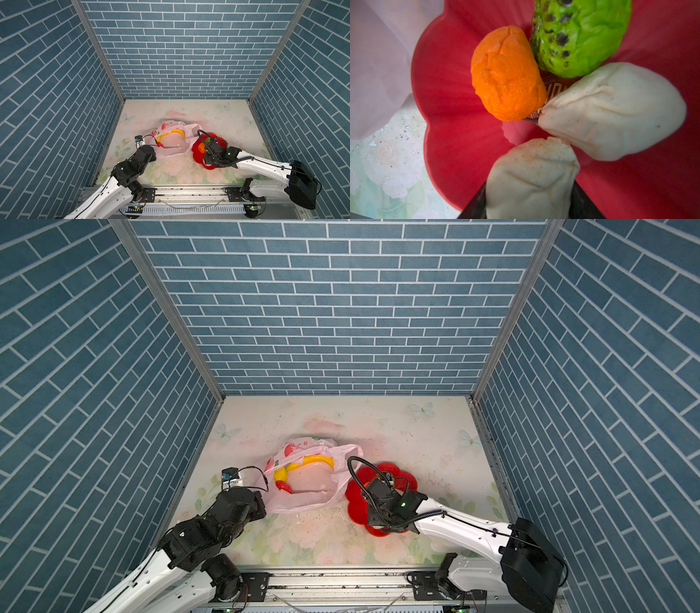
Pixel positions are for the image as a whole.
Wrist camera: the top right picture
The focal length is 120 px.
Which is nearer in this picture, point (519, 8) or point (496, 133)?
point (519, 8)

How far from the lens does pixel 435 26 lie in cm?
10.1

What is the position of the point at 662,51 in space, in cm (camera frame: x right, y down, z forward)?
(10.7, -4.7, 9.8)

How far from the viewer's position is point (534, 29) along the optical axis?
0.086 m

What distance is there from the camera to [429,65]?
109 mm

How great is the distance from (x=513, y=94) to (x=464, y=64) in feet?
0.253

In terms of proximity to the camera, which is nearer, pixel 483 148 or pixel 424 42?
pixel 424 42

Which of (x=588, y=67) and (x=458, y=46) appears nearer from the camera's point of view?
(x=588, y=67)

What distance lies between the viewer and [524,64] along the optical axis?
3.04 inches

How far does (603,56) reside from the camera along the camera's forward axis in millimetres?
77

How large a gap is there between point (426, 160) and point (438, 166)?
0.011 m

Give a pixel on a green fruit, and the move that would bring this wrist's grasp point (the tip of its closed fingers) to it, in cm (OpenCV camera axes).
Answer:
(581, 37), offset (3.1, -9.0, -2.6)

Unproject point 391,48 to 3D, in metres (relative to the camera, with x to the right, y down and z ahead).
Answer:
(-0.191, -0.087, 0.171)

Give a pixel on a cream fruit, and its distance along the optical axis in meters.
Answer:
(615, 110), 0.074 meters

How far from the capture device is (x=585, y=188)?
12.4cm

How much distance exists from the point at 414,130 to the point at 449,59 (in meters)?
0.128

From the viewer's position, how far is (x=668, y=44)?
0.094 metres

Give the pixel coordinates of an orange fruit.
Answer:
(507, 76)

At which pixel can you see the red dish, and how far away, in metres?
(452, 99), 0.123 metres

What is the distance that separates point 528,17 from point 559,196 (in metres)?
0.144

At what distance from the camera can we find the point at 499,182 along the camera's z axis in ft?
0.234
